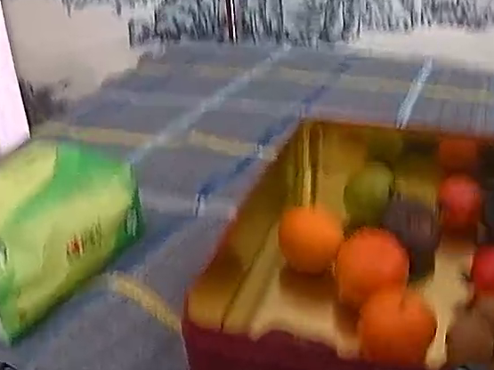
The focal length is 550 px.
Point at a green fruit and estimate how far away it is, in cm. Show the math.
Position in the image: (368, 189)
Edges: (353, 222), (381, 164)
Size in pixels = √((381 − 353)² + (222 − 164)²) = 64 px
Real size ≈ 4.4 cm
Distance = focal length × real size ÷ size in pixels = 550 × 4.4 ÷ 64 = 37.8 cm
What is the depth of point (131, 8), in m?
0.940
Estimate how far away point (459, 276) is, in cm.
31.3
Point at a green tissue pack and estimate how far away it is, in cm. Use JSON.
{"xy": [12, 241], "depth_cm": 29.5}
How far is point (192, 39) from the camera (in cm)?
94.4
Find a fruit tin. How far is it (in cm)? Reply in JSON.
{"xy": [274, 309], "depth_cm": 30.0}
